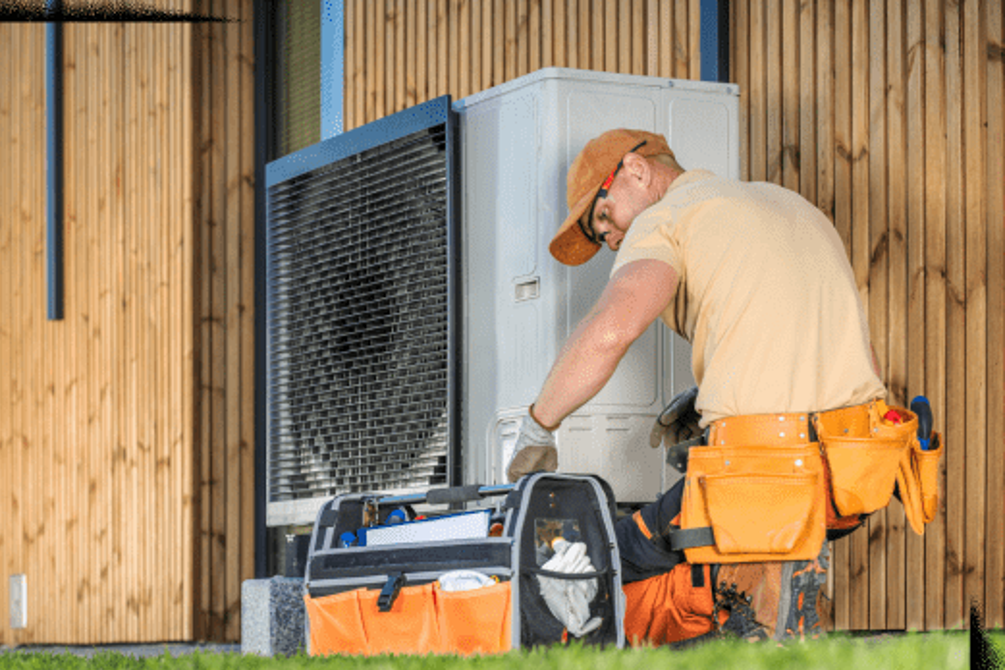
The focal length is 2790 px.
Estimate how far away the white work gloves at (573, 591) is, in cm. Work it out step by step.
Edge pixels: (559, 537), (579, 638)
Physical size parallel to the image plane ≈ 21.9 cm
Size in pixels = √((579 − 559)² + (638 − 537)²) = 103 px
Distance = focal length × physical size ÷ size in pixels = 2790 × 21.9 ÷ 103 = 593.2 cm
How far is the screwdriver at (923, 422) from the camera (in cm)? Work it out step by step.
Edge pixels: (916, 396), (929, 448)
Physical size parallel to the image plane ≈ 12.0 cm
Size in pixels = √((929 − 916)² + (448 − 396)²) = 54 px
Distance = focal length × physical size ÷ size in pixels = 2790 × 12.0 ÷ 54 = 620.0 cm
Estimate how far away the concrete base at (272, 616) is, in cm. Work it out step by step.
Edge pixels: (271, 577), (271, 656)
Physical size parallel to the image plane ≈ 24.4 cm
Size in pixels = 656 − 577 = 79 px
Distance = focal length × physical size ÷ size in pixels = 2790 × 24.4 ÷ 79 = 861.7 cm
